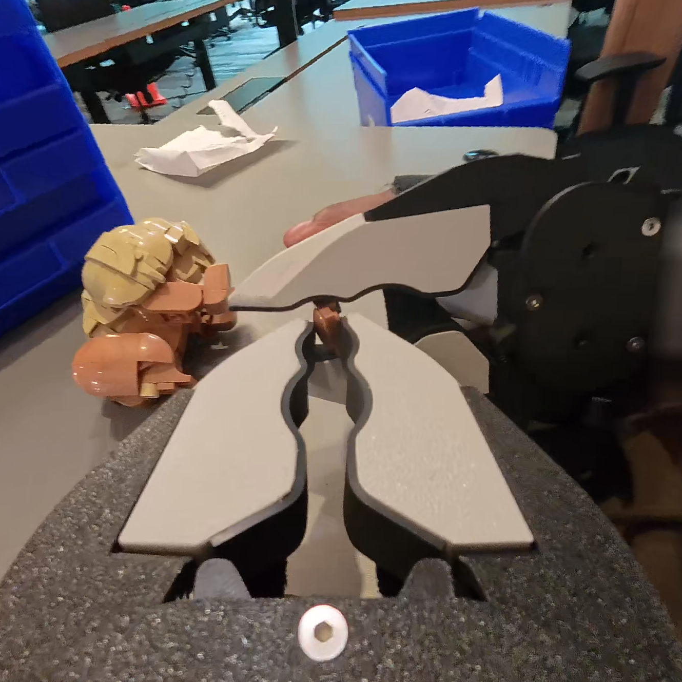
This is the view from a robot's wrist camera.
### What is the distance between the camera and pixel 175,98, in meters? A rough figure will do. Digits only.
3.14

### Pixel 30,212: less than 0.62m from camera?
yep

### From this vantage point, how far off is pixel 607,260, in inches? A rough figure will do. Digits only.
5

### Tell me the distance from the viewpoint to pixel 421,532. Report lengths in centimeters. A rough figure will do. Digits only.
6

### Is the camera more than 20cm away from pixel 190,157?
yep

